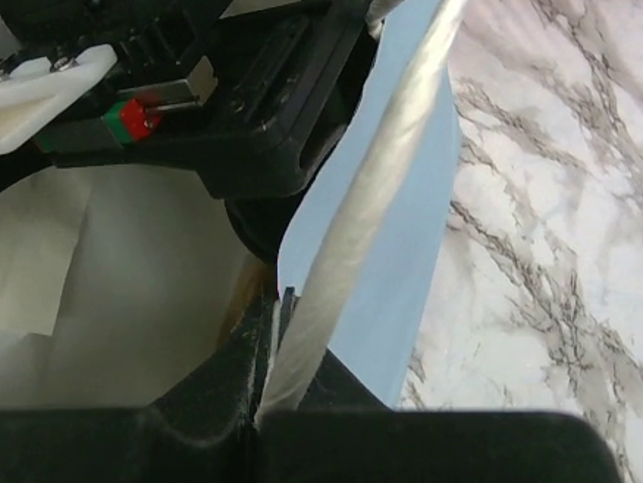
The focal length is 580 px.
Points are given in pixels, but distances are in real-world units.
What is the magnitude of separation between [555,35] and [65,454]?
56.2 centimetres

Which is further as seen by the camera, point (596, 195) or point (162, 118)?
point (596, 195)

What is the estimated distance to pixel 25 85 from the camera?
101mm

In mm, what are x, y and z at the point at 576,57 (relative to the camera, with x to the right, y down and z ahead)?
(225, -162, 510)

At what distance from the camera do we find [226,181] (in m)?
0.115

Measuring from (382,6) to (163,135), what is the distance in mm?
62

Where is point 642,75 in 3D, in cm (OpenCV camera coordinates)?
(28.7, -14.9, 51.8)

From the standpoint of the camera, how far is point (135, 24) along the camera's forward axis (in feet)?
0.360

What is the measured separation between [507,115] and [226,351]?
44.0cm

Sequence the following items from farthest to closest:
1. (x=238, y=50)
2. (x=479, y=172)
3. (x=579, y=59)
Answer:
(x=579, y=59)
(x=479, y=172)
(x=238, y=50)

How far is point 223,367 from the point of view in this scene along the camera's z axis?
0.096 m

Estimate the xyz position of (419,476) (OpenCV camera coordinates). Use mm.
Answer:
(5, 13, 32)

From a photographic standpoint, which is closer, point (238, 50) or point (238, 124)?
point (238, 124)

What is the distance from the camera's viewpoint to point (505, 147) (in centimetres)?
48.3

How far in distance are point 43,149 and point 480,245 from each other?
15.25 inches

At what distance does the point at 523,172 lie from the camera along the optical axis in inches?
18.96

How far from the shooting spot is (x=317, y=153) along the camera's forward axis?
11.7cm

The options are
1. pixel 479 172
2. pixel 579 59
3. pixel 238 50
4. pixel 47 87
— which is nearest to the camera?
pixel 47 87

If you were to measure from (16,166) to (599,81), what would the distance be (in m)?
0.497

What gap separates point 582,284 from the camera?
473mm

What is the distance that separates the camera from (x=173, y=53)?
10.8cm

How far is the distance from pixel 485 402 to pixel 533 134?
0.739 feet

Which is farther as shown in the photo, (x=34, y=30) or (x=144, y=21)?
(x=34, y=30)
